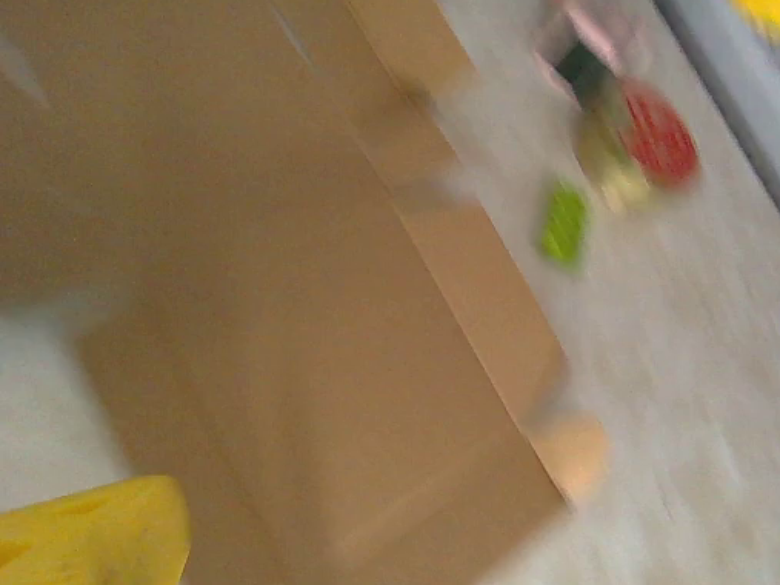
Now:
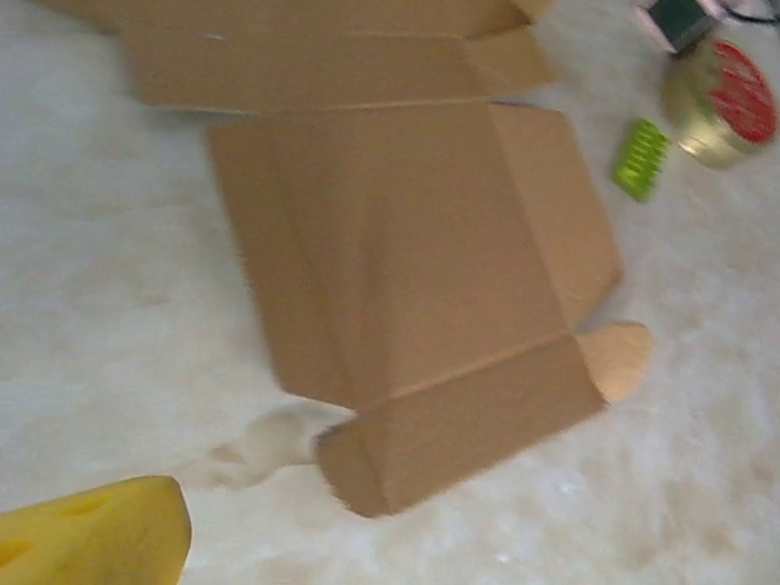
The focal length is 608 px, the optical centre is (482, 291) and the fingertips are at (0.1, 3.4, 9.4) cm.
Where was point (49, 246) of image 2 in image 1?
out of view
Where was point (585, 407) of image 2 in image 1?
[545, 510]
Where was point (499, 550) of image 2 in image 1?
out of view
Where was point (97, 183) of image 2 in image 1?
out of view
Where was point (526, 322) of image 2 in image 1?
[468, 430]
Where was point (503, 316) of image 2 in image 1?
[442, 430]
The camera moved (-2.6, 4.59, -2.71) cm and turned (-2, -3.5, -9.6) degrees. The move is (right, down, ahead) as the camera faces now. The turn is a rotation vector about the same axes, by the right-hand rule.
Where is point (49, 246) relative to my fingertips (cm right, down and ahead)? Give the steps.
Same point in image 1: out of view, so can't triangulate
Depth ≈ 23.8 cm
Right of the camera ≈ -17.2 cm
Down from the camera ≈ -1.8 cm
Offset = (right, down, depth) - fingertips = (-17.2, -1.8, 23.8) - (0.1, 3.4, 9.4) = (-17.3, -5.2, 14.4) cm
Is that point where the fingertips would close? no
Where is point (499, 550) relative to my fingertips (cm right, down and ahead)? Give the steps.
Same point in image 1: out of view, so can't triangulate
Depth ≈ 29.7 cm
Right of the camera = (x - centre x) × depth / focal length = (499 - 482) × 29.7 / 608 = 0.8 cm
Down from the camera = (y - centre y) × depth / focal length = (550 - 291) × 29.7 / 608 = 12.7 cm
Offset = (right, down, depth) - fingertips = (0.8, 12.7, 29.7) - (0.1, 3.4, 9.4) = (0.7, 9.3, 20.3) cm
Is that point where the fingertips would close? no
